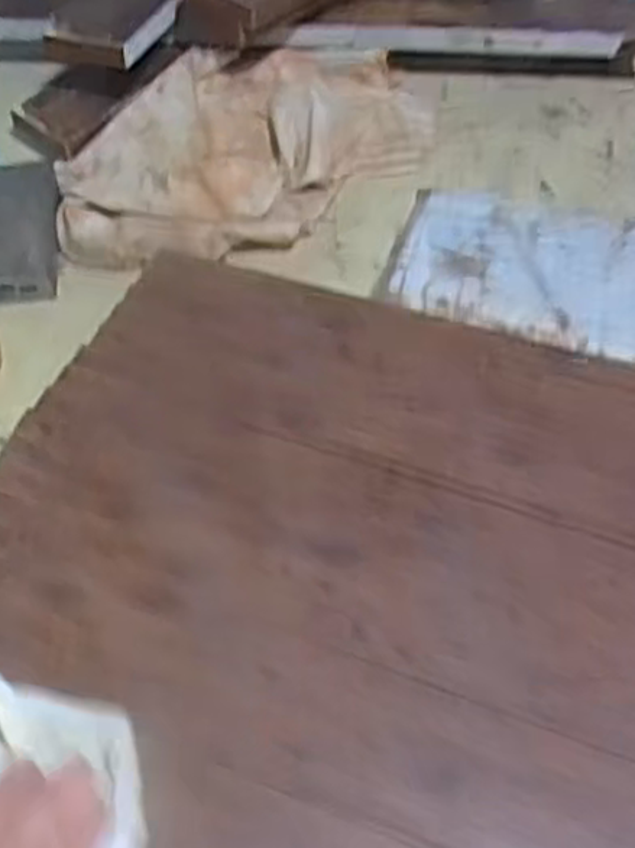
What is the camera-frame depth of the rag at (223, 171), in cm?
70.4
